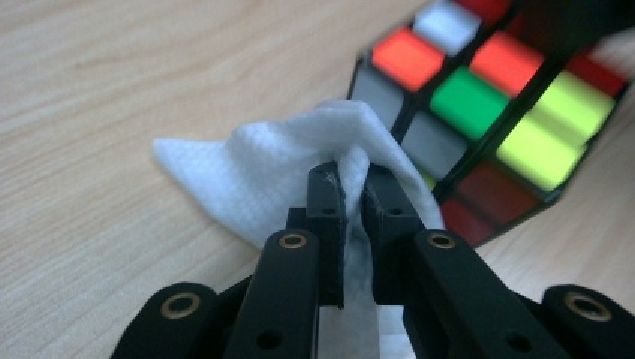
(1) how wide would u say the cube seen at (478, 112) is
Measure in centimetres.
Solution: Around 1.5 cm, I'd say.
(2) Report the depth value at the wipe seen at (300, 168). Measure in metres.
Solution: About 0.097 m.
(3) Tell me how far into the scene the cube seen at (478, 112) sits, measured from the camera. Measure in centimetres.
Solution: Roughly 7.5 cm from the viewpoint.
